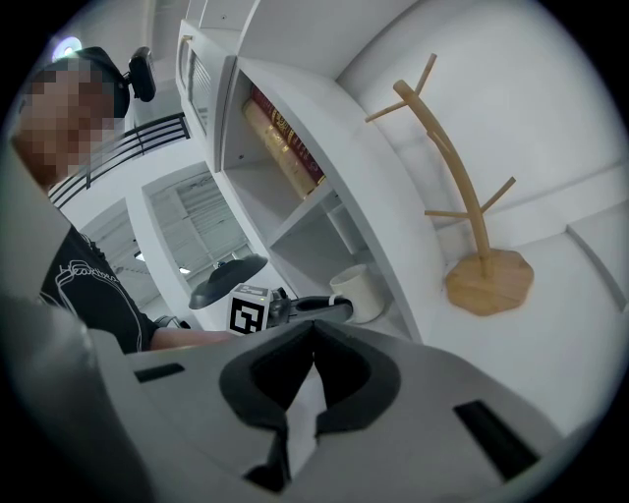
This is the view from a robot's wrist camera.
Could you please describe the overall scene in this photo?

A gripper points towards a white shelving unit that holds some books and a light-coloured mug, with a wooden stand with branch-like pegs on the white surface to the right. On the left, a person in a dark top with a pixelated face is near another gripper-like device with a black-and-white marker on it. Behind them is a bright indoor space with white walls and a black railing.

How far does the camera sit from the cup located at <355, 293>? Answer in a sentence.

As far as I can tell, the cup located at <355, 293> is 253 mm from the camera.

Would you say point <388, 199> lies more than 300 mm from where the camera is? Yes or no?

No.

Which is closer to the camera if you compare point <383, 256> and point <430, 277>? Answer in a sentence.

Of point <383, 256> and point <430, 277>, nearest the camera position is point <383, 256>.

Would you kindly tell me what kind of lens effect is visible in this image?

Fisheye distortion with dark, rounded corners.

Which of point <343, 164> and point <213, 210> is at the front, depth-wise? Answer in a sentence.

Of point <343, 164> and point <213, 210>, the lower depth value goes to point <343, 164>.

